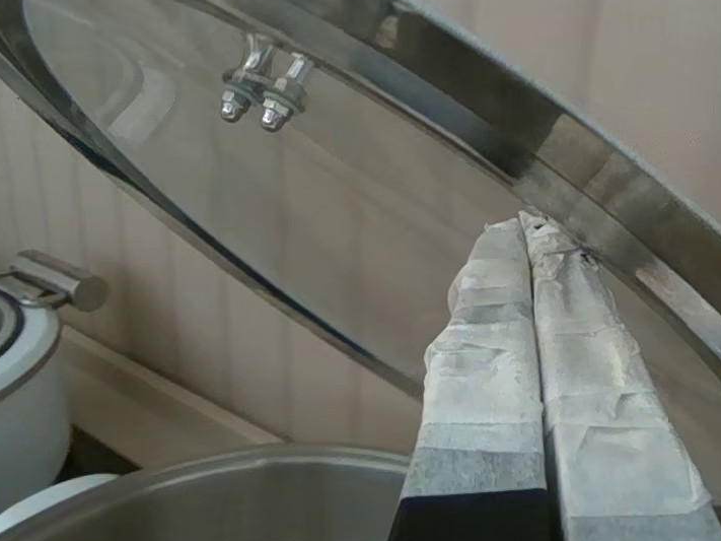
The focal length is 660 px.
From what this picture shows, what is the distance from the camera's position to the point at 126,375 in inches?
28.01

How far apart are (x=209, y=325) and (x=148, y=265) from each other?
0.295 feet

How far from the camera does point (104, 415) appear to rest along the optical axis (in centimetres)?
67.2

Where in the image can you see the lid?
(331,207)

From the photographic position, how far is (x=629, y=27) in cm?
30.7

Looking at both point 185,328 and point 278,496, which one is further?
point 185,328

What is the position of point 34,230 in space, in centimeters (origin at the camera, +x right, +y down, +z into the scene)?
(-35.0, -4.3, 78.6)

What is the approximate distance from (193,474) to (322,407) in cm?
20.1

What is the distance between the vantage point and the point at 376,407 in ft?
1.650

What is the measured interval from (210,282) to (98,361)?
8.32 inches

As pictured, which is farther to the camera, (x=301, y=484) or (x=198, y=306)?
(x=198, y=306)

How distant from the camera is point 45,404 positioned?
0.543 metres

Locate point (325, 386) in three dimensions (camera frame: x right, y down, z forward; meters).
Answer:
(-0.026, 0.093, 0.540)

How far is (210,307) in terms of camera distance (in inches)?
24.25

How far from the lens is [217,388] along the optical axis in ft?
2.112

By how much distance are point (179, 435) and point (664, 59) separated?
20.63 inches

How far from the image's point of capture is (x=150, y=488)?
0.350 meters
